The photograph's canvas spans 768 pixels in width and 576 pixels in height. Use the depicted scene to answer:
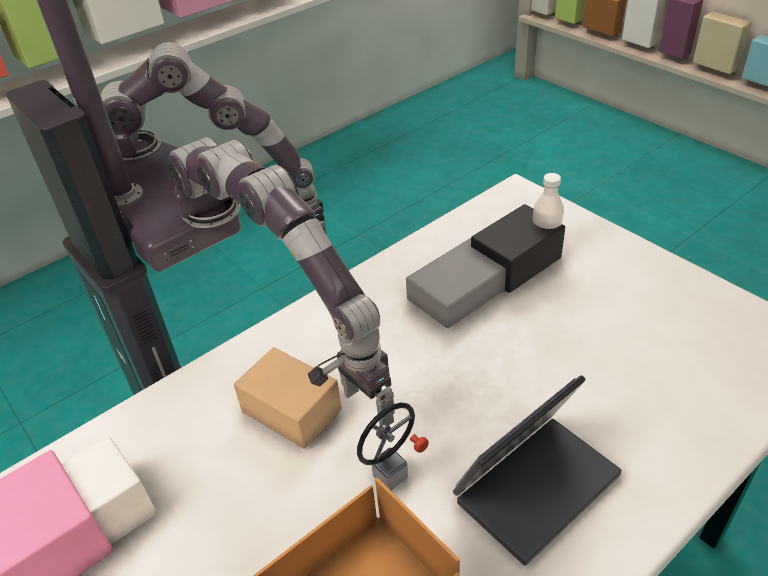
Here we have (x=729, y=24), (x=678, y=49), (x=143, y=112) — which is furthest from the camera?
(x=678, y=49)

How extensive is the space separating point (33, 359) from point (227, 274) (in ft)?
2.63

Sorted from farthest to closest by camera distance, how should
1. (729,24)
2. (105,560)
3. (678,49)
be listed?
(678,49)
(729,24)
(105,560)

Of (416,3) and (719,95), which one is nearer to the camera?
(719,95)

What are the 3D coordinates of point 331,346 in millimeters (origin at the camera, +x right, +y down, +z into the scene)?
(-116, 129, 1575)

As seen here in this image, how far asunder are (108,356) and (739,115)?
9.731 feet

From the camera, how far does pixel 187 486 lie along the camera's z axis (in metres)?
1.33

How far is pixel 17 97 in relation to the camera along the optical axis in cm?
144.2

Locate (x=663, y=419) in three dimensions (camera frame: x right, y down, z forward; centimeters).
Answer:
(53.8, 25.3, 137.7)

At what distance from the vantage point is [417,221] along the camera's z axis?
3.20 m

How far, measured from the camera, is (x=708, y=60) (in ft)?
10.66

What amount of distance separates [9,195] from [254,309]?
1.09 meters

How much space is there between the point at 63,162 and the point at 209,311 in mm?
1485

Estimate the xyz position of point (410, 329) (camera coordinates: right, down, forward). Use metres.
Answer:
(0.059, 0.093, 1.599)

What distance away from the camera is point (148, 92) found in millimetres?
1672

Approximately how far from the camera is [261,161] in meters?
3.62

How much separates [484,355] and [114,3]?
5.556 feet

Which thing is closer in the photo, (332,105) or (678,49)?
(678,49)

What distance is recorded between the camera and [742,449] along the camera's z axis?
4.318 feet

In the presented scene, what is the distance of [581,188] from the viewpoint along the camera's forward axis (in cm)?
331.3

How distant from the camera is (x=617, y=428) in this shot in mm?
1367

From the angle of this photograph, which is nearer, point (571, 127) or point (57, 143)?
point (57, 143)

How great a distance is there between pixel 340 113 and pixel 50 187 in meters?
2.41
